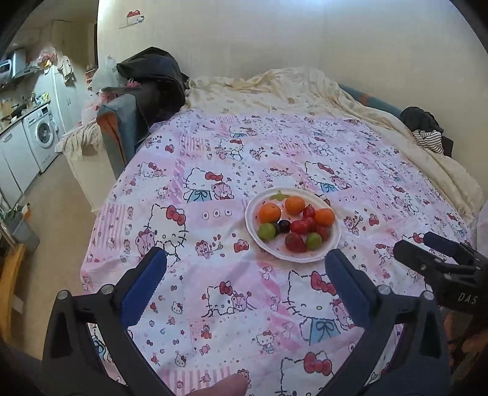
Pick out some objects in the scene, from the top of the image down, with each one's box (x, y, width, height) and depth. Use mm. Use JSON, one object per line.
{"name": "cream blanket", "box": [182, 67, 302, 160], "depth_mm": 1280}
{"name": "white plate", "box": [245, 187, 95, 76], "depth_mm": 335}
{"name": "orange fruit", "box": [285, 196, 20, 19], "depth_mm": 391}
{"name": "orange fruit", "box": [258, 203, 23, 20], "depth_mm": 362}
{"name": "orange fruit", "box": [314, 208, 21, 19], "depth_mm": 354}
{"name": "green lime", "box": [257, 223, 19, 18], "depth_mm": 336}
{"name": "green lime", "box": [306, 232, 16, 18], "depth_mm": 325}

